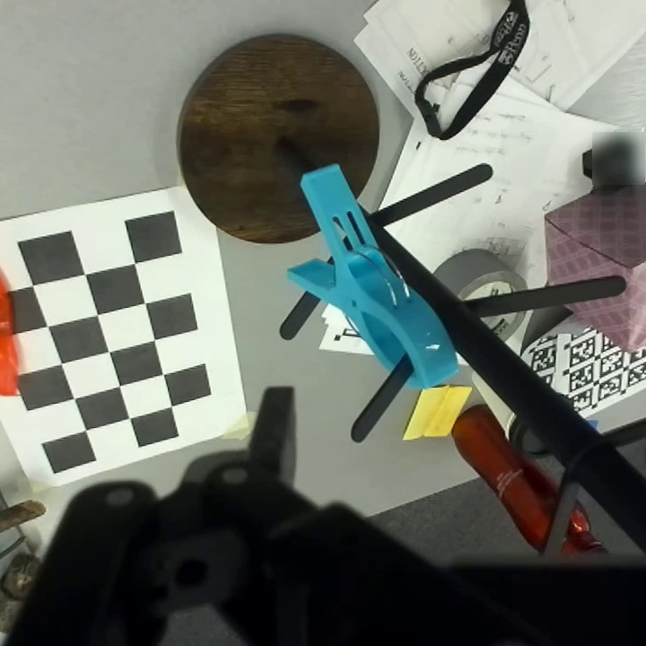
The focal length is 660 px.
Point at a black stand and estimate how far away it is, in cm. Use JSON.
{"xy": [484, 341], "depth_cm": 30.0}
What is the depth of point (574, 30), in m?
0.586
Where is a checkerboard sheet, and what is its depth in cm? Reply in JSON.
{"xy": [115, 337], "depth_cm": 57.6}
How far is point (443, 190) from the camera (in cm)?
37.9
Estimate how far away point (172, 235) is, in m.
0.547
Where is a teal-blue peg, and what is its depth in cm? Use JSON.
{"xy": [376, 296], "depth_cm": 31.8}
